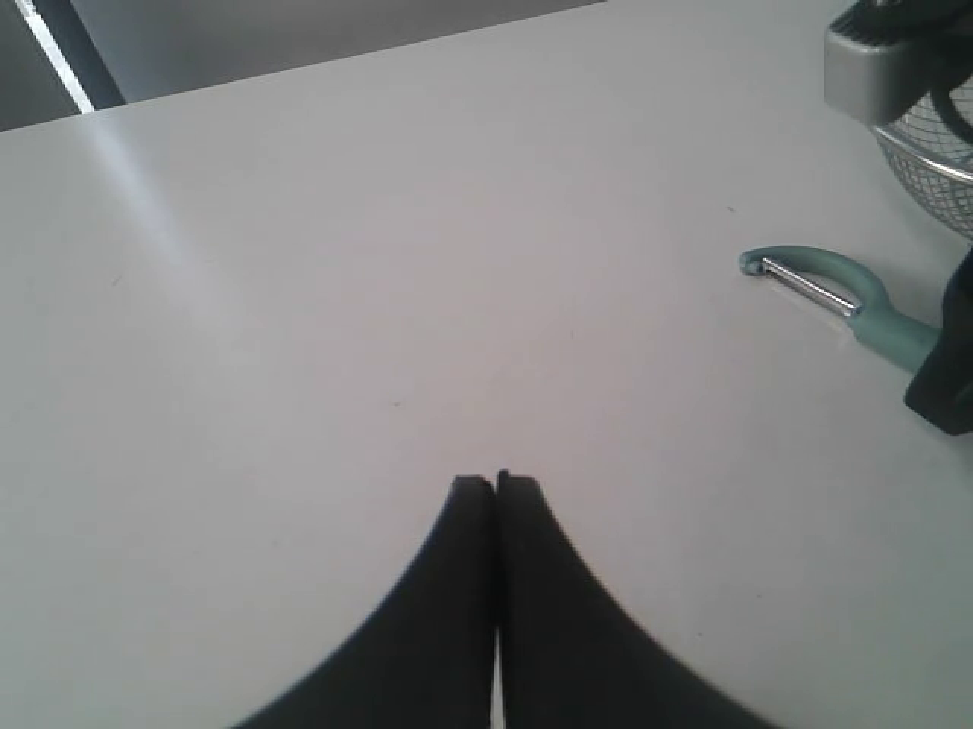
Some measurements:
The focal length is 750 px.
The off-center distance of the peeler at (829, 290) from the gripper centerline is 15.4 centimeters to the right.
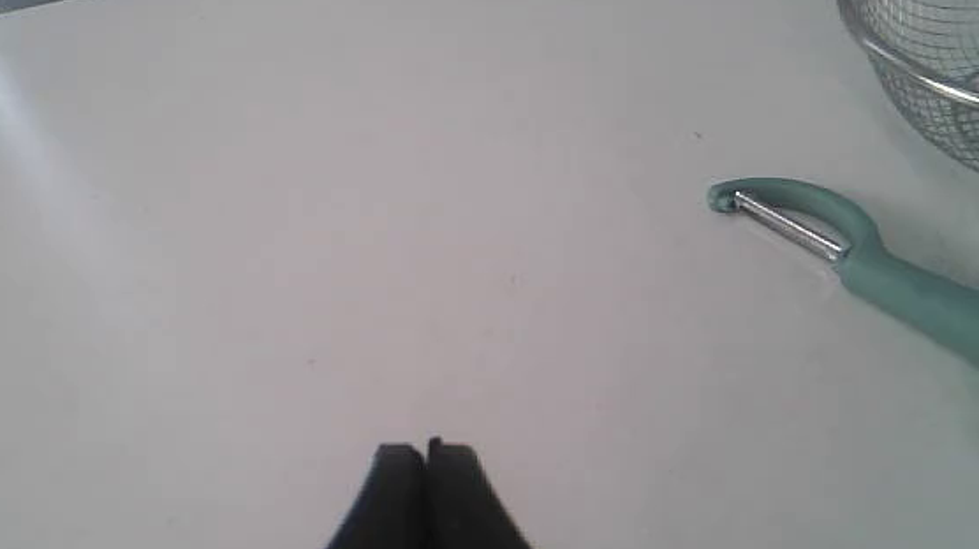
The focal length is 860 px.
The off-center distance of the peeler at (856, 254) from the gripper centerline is 16.0 centimeters to the right.
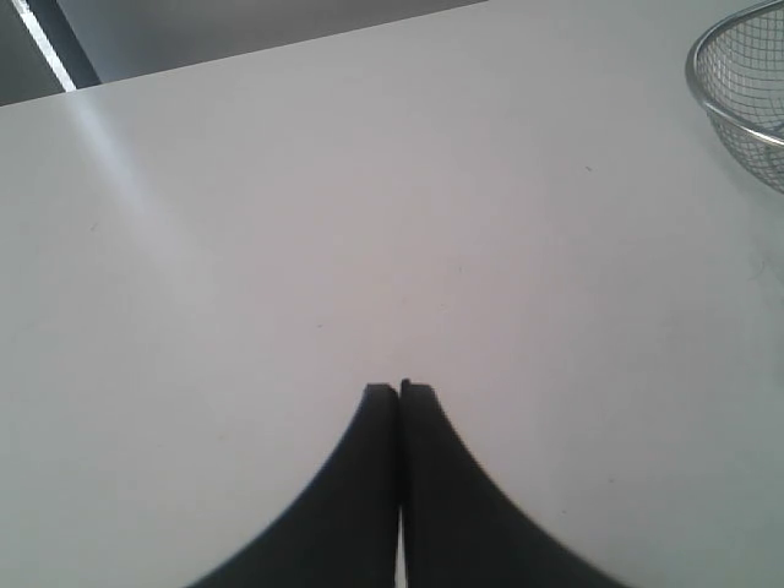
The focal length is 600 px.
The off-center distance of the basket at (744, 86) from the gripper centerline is 23.4 centimeters to the right.
